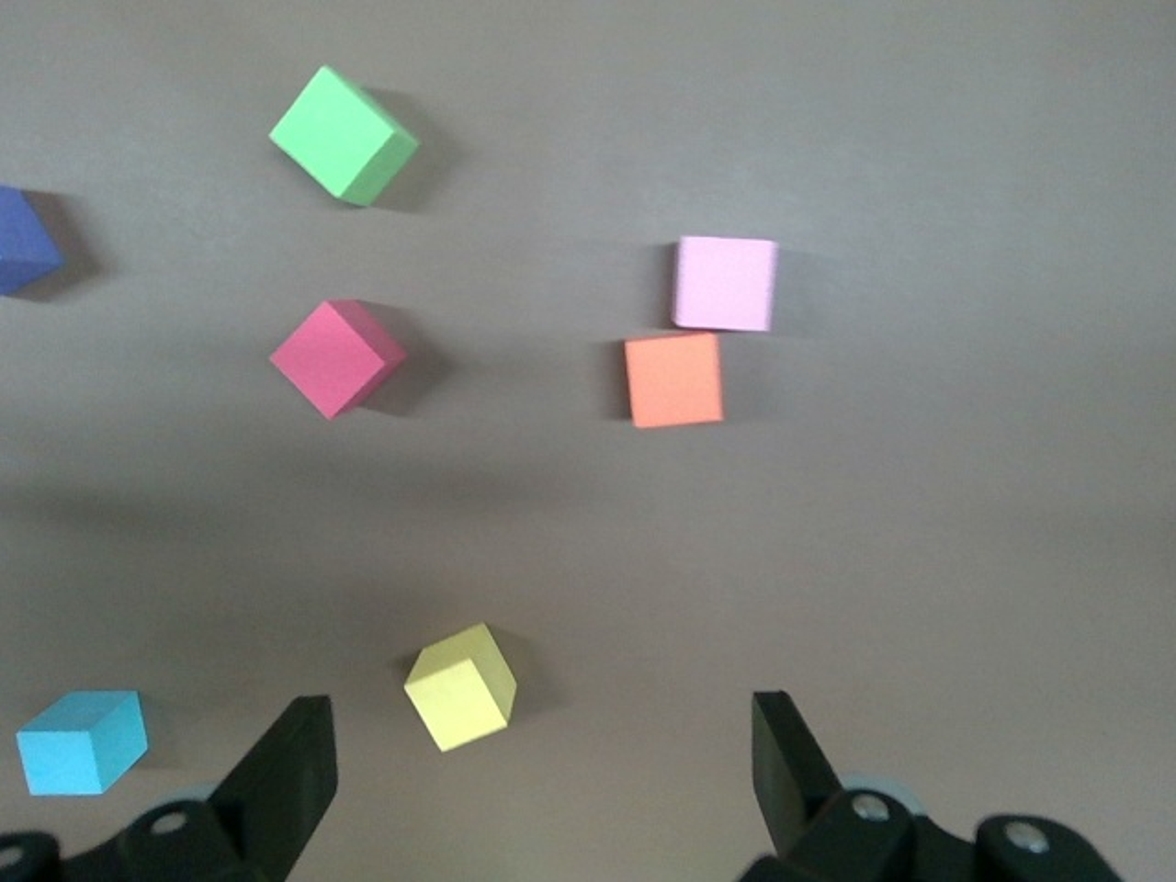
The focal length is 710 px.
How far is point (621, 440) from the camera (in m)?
0.560
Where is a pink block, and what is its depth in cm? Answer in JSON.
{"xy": [340, 353], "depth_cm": 49.5}
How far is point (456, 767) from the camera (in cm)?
63.1
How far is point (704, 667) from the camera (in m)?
0.598
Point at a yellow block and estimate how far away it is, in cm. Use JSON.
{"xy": [460, 688], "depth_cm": 54.7}
